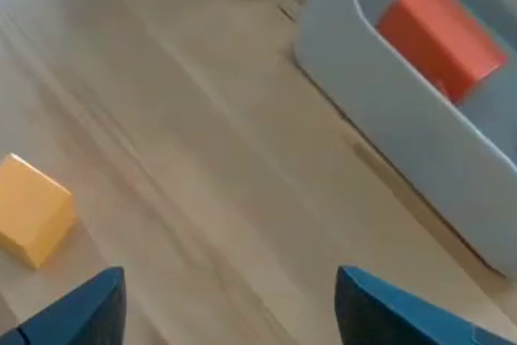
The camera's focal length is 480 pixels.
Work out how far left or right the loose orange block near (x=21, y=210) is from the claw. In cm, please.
left: 7.6 cm
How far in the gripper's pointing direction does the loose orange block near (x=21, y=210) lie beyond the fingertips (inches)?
3.0 in
